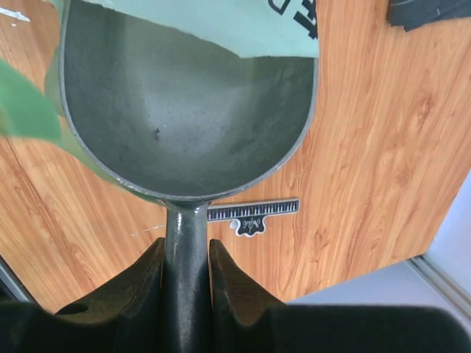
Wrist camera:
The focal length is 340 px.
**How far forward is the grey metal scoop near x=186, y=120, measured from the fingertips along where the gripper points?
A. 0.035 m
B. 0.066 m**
A.

